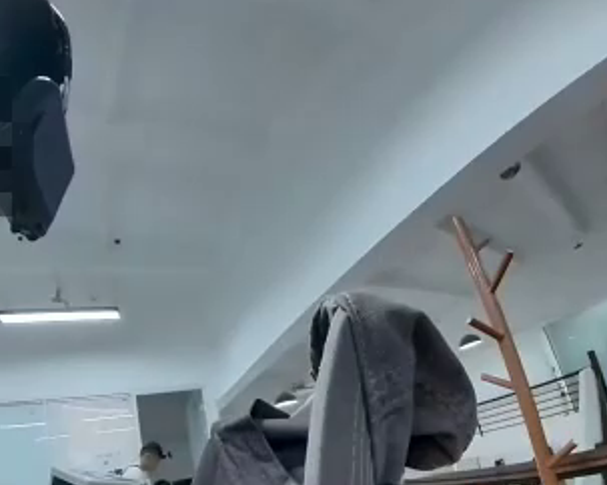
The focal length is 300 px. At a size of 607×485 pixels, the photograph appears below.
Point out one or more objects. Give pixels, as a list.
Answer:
- coat rack [509, 359]

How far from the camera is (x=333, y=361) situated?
99mm

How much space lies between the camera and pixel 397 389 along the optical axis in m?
0.096

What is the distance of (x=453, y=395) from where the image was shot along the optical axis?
105 mm

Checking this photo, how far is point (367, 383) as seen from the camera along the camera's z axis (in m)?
0.096

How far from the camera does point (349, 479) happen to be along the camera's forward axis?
75mm

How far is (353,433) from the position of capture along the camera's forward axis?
84mm

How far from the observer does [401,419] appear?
9.1 centimetres

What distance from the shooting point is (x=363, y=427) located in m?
0.086

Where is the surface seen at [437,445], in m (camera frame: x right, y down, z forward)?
(0.055, 0.084, 0.098)
